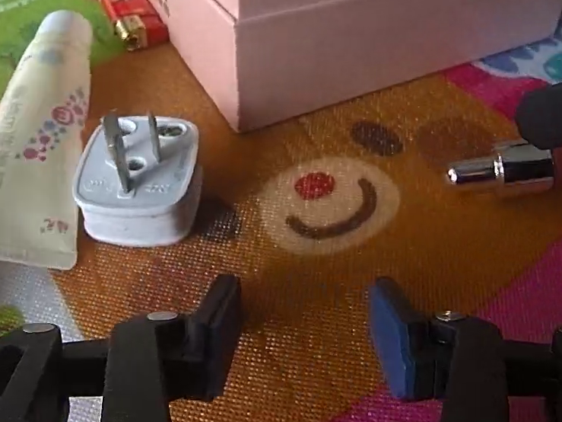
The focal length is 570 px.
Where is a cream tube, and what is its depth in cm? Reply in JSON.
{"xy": [28, 140], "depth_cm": 19.5}
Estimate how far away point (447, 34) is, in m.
0.260
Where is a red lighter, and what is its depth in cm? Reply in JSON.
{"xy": [129, 8], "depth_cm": 29.0}
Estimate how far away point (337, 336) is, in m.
0.166
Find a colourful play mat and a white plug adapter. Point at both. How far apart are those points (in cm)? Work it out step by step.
Colourful play mat: pixel (303, 202), depth ≈ 20.6 cm
White plug adapter: pixel (140, 177), depth ≈ 17.7 cm
Difference across the image ≈ 5.3 cm
Depth difference = 20.6 - 17.7 = 2.9 cm
Distance = √(difference across the image² + depth difference²) = √(5.3² + 2.9²) = 6.0 cm
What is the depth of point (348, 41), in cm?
23.0
